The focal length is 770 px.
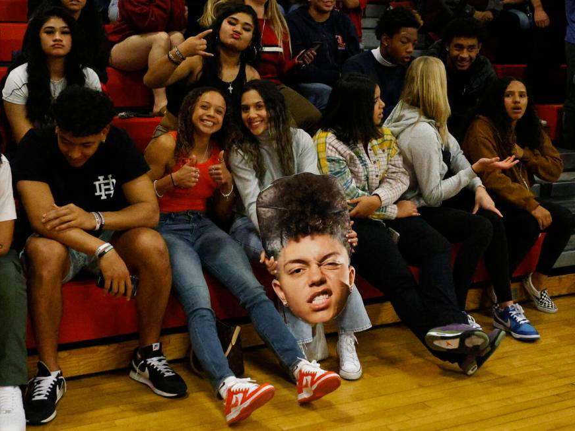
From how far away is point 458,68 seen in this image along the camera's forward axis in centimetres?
365

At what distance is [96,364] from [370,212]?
3.64 feet

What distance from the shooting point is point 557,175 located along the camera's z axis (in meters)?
3.46

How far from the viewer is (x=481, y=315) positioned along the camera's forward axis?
10.9ft

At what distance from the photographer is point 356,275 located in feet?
9.69

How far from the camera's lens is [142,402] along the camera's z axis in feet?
7.80

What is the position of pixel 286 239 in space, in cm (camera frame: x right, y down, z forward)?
(0, 7, 210)

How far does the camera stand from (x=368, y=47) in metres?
4.96

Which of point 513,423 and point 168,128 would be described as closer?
point 513,423

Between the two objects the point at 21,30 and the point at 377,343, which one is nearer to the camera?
the point at 377,343

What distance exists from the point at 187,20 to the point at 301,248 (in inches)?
84.3

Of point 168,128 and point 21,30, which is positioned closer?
point 168,128

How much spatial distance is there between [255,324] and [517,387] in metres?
0.88

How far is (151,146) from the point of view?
8.89ft

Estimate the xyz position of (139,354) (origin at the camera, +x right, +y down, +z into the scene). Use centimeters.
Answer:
(-49, 46, 253)

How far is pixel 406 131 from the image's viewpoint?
305cm

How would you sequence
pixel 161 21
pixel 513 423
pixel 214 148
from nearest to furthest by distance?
pixel 513 423, pixel 214 148, pixel 161 21

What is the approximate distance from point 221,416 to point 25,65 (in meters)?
1.49

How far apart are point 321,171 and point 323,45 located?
119 cm

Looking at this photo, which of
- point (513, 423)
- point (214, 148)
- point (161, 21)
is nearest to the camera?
point (513, 423)

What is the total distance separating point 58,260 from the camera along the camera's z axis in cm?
230

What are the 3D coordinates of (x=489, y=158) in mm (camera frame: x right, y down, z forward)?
(858, -244, 3274)

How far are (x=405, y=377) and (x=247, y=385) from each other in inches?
25.5
